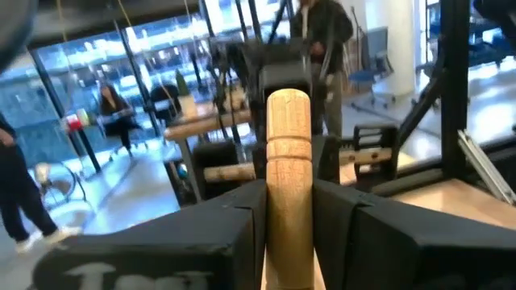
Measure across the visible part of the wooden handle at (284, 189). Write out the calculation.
Physical span ≈ 1.6 cm
Endpoints: (268, 189), (310, 189)
Apparent span = 310 − 268 = 42 px
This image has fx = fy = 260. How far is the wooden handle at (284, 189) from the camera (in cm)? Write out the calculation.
Distance from the camera = focal length × physical span / apparent span = 260 × 1.6 / 42 = 9.9 cm
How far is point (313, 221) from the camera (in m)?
0.09
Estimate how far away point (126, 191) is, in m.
3.06
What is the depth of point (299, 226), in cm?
9.4
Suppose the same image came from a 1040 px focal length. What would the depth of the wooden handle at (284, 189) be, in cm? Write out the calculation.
Distance from the camera = focal length × physical span / apparent span = 1040 × 1.6 / 42 = 39.6 cm
